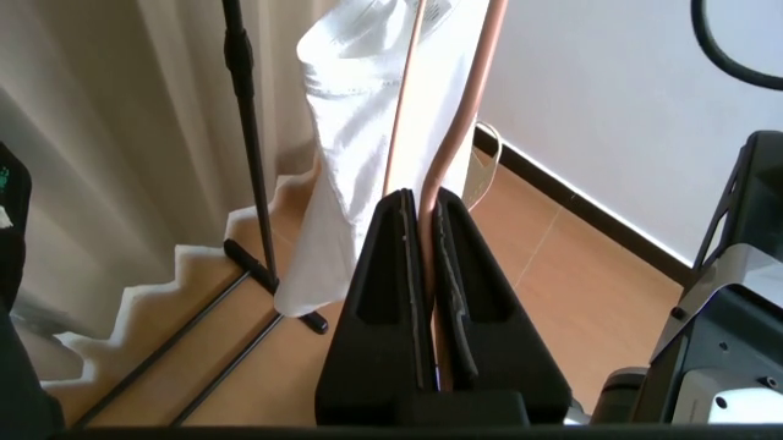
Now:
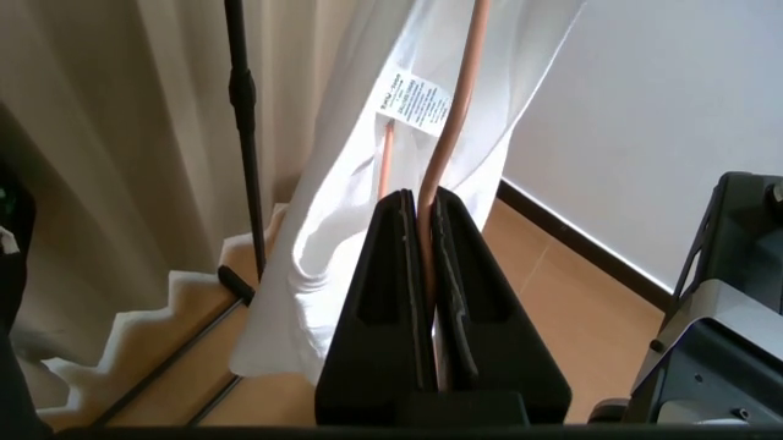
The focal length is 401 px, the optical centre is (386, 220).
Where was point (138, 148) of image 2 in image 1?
[135, 119]
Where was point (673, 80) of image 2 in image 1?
[693, 37]
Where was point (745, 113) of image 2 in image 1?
[771, 70]
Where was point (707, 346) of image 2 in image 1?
[734, 313]
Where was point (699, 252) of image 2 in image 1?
[724, 216]
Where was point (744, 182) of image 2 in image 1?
[776, 141]
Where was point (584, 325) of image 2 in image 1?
[592, 294]
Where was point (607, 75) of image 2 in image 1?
[622, 34]
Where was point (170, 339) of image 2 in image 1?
[179, 312]
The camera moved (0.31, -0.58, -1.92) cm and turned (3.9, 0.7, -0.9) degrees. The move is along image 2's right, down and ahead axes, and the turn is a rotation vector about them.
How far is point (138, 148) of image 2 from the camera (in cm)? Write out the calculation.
Same point in image 1: (135, 119)
Lens distortion: small
Corrected for the turn = (135, 119) rotated by (-3.9, -0.7, 0.9) degrees = (133, 143)
Disparity in x = 133 − 138 = -5 px, too small to triangulate
Depth ≈ 73.2 cm
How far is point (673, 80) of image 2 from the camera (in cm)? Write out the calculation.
Same point in image 1: (693, 37)
Lens distortion: small
Corrected for the turn = (693, 37) rotated by (-3.9, -0.7, 0.9) degrees = (680, 75)
Disparity in x = 680 − 673 = 7 px, too small to triangulate
Depth ≈ 107.7 cm
